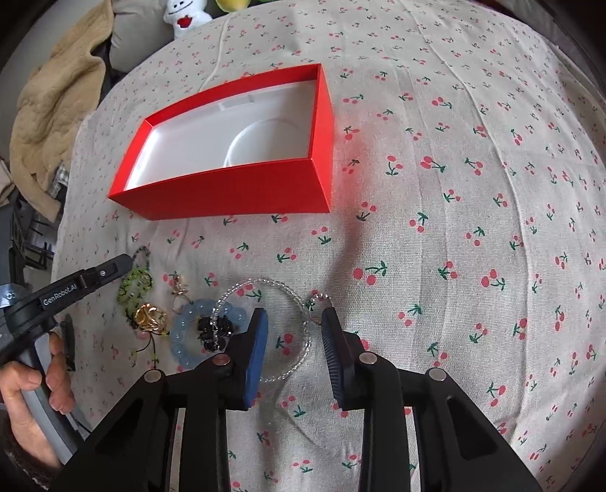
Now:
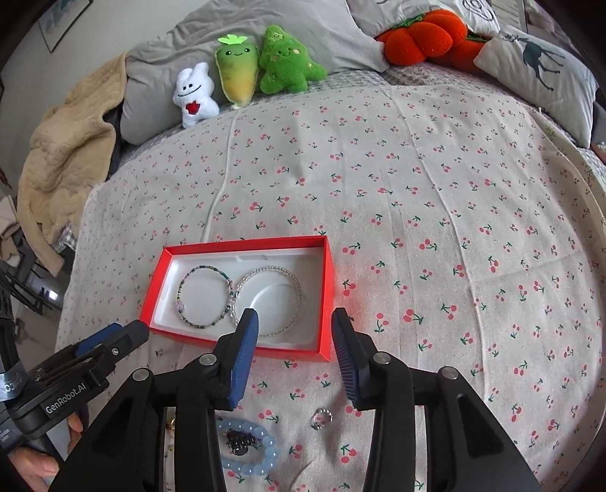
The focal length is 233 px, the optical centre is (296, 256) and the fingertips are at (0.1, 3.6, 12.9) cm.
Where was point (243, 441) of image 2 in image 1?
[216, 329]
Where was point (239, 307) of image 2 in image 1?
[219, 149]
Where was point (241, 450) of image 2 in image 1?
[215, 342]
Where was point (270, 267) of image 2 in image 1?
[257, 108]
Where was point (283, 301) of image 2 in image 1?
[270, 134]
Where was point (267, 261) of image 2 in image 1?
[254, 103]
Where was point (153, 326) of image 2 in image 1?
[126, 191]
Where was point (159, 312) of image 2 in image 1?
[134, 179]
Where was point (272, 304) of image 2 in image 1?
[257, 138]
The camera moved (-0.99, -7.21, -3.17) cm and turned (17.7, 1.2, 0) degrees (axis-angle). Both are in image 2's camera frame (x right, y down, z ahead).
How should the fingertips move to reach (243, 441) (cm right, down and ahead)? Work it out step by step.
Same point in image 1: (216, 329)
Lens distortion: too large to triangulate
Depth: about 14.9 cm
Right of the camera: about -4.6 cm
Down from the camera: about 15.9 cm
From the fingertips = (right, down, depth) - fingertips = (-4.6, 15.9, 14.9) - (0.1, 3.6, 12.9) = (-4.7, 12.3, 2.0) cm
Would closing now pinch that exact spot? no
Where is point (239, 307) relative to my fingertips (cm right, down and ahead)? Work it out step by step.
Same point in image 1: (219, 149)
Lens distortion: too large to triangulate
Depth: about 19.4 cm
Right of the camera: about -4.9 cm
Down from the camera: about 4.4 cm
From the fingertips = (right, down, depth) - fingertips = (-4.9, 4.4, 19.4) - (0.1, 3.6, 12.9) = (-5.0, 0.8, 6.5) cm
Would closing now pinch that exact spot? no
